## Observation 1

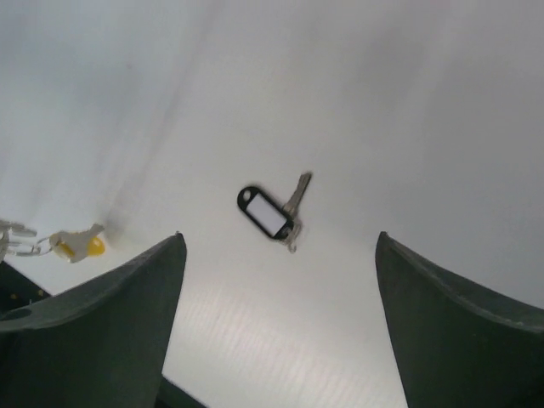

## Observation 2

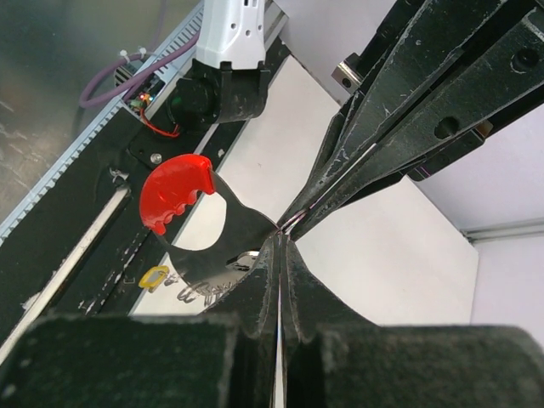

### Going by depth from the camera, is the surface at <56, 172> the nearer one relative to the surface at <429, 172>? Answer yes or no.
no

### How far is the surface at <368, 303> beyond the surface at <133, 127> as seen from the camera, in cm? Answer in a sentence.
The difference in camera distance, the surface at <368, 303> minus the surface at <133, 127>, is 19.0 cm.

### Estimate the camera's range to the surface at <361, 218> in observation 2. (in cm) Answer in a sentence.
The surface at <361, 218> in observation 2 appears at a camera distance of 69.9 cm.

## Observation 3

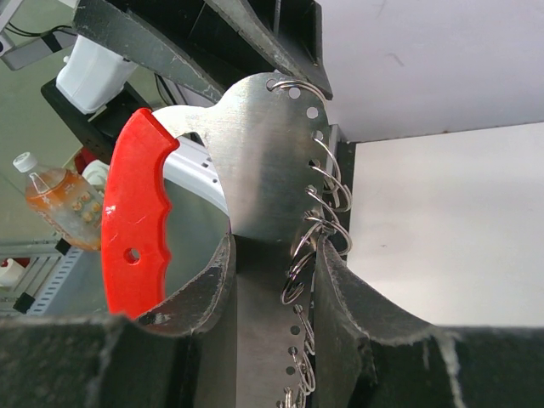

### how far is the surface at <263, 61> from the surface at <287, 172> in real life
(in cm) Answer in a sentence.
The real-world distance between the surface at <287, 172> and the surface at <263, 61> is approximately 8.6 cm.

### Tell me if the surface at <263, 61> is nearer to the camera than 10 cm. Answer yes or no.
no

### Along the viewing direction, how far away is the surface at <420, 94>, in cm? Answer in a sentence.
Looking through the camera, the surface at <420, 94> is about 63.9 cm away.

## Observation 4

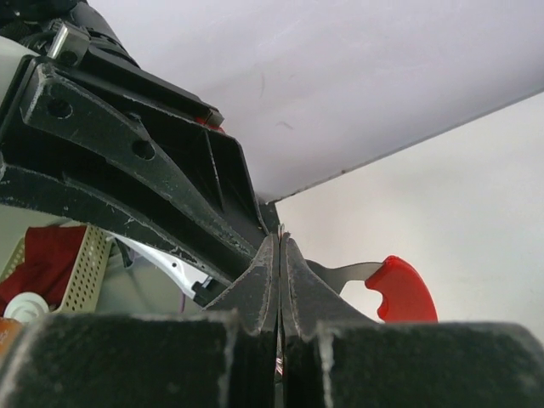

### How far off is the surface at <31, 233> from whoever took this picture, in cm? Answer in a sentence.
Seen from the camera, the surface at <31, 233> lies at a depth of 81.7 cm.

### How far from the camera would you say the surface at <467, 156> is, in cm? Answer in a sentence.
In camera coordinates, the surface at <467, 156> has a depth of 64.5 cm.

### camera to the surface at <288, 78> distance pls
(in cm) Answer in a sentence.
The distance from the camera to the surface at <288, 78> is 65.3 cm.

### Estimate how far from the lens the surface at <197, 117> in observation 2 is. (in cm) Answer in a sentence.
The camera is separated from the surface at <197, 117> in observation 2 by 45.8 cm.

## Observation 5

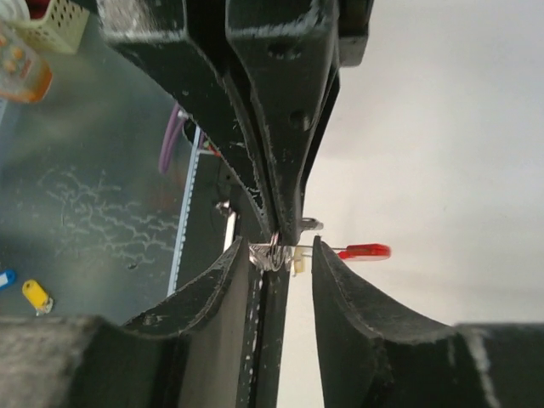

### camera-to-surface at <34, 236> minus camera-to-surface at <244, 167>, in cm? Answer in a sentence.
Measured from the camera, the surface at <34, 236> sits behind the surface at <244, 167> by 41.5 cm.

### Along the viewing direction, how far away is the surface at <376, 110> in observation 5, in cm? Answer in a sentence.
Seen from the camera, the surface at <376, 110> in observation 5 lies at a depth of 54.3 cm.

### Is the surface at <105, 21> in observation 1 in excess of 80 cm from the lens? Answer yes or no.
no

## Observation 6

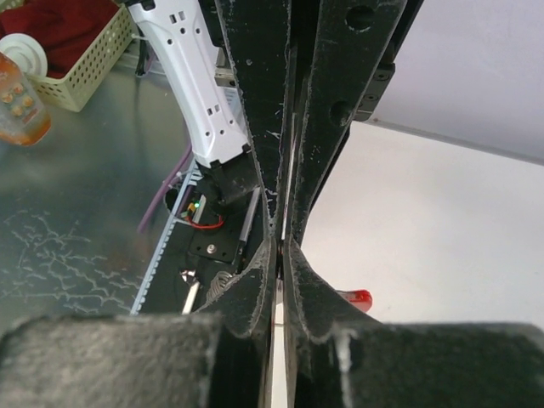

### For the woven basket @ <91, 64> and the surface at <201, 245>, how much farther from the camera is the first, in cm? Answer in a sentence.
The depth of the woven basket @ <91, 64> exceeds that of the surface at <201, 245> by 9.7 cm.

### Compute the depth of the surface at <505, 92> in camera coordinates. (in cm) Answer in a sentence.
The distance from the camera to the surface at <505, 92> comes out to 66.0 cm.

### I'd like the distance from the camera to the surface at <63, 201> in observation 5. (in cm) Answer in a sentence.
By my estimate, the surface at <63, 201> in observation 5 is 55.9 cm from the camera.

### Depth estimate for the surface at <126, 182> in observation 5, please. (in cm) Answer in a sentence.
The photo places the surface at <126, 182> in observation 5 at a depth of 55.4 cm.

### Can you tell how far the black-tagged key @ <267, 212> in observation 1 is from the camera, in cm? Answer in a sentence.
The photo places the black-tagged key @ <267, 212> in observation 1 at a depth of 26.4 cm.

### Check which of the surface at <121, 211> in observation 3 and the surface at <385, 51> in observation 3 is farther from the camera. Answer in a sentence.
From the camera's viewpoint, the farther of the surface at <121, 211> in observation 3 and the surface at <385, 51> in observation 3 is the surface at <385, 51> in observation 3.

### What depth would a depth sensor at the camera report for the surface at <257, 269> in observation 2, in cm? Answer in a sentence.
In camera coordinates, the surface at <257, 269> in observation 2 has a depth of 10.6 cm.

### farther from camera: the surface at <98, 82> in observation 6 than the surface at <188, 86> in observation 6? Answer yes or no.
yes

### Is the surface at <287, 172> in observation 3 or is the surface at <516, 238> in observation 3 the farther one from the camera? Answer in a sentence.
Of the surface at <287, 172> in observation 3 and the surface at <516, 238> in observation 3, the more remote from the camera is the surface at <516, 238> in observation 3.

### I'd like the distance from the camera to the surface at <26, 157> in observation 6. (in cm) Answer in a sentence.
The camera sees the surface at <26, 157> in observation 6 at a depth of 63.0 cm.

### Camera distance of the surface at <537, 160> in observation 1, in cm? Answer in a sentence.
The estimated depth of the surface at <537, 160> in observation 1 from the camera is 22.0 cm.

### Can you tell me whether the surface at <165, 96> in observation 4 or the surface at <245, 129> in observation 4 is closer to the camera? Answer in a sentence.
Of the surface at <165, 96> in observation 4 and the surface at <245, 129> in observation 4, the lower depth value goes to the surface at <165, 96> in observation 4.

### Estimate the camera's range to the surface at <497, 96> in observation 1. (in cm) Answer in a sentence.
Measured from the camera, the surface at <497, 96> in observation 1 is 22.9 cm away.

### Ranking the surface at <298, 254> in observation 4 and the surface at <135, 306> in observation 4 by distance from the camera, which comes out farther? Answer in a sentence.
Of the surface at <298, 254> in observation 4 and the surface at <135, 306> in observation 4, the camera is farther from the surface at <135, 306> in observation 4.

